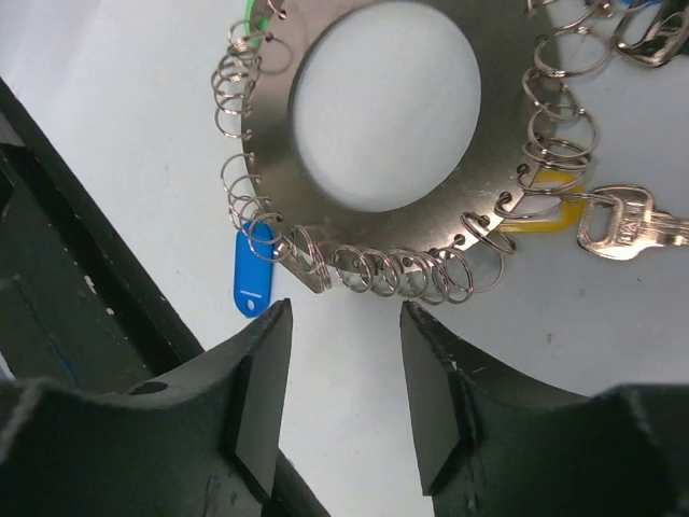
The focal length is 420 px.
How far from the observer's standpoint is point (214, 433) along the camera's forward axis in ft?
0.24

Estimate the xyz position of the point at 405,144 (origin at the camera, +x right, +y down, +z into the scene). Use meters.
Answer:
(0.025, -0.052, 0.187)

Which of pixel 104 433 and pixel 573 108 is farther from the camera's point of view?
pixel 573 108

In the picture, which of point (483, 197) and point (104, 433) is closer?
point (104, 433)

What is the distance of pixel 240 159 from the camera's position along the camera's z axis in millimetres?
227

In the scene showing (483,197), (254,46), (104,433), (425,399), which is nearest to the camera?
(104,433)

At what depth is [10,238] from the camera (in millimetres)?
317

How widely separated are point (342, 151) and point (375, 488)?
164mm

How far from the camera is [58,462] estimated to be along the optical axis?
3.9 centimetres

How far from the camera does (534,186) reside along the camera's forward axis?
0.16 meters

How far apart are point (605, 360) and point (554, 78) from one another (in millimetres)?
109

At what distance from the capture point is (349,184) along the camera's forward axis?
0.20 m

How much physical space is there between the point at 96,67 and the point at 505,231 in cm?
28.0

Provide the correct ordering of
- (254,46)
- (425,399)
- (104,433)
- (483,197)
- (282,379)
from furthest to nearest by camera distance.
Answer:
(254,46) → (483,197) → (282,379) → (425,399) → (104,433)

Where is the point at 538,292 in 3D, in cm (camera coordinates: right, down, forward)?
(7.4, 1.2, 16.4)

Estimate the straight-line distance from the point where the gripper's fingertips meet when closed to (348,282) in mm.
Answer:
52

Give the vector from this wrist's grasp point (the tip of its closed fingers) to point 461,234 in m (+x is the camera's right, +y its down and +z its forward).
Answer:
(0.048, -0.028, 0.025)

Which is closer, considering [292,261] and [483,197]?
[483,197]

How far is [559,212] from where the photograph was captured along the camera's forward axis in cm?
15.9

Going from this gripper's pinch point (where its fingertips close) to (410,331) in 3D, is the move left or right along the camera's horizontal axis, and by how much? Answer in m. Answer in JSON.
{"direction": "right", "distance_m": 0.022}

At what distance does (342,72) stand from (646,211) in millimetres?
141

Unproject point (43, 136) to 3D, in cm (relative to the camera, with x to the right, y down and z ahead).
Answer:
(-22.7, -9.3, 30.9)

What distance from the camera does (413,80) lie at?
0.18 metres

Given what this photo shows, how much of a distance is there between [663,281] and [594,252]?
0.94 inches

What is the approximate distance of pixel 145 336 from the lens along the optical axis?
267 mm

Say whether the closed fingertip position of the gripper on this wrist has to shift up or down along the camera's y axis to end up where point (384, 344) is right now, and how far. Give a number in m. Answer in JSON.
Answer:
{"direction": "down", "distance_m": 0.022}

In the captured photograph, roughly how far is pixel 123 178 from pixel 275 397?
0.21 metres
